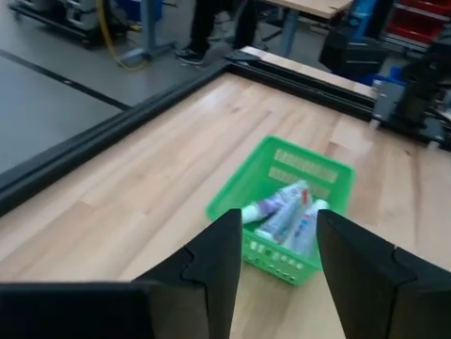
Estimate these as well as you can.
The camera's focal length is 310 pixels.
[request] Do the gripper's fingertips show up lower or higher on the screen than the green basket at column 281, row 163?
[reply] lower
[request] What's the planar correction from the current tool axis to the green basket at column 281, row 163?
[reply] right 2.3 cm and down 6.3 cm
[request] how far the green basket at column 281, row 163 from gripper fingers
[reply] 26.9 cm
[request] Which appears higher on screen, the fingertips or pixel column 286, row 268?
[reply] the fingertips
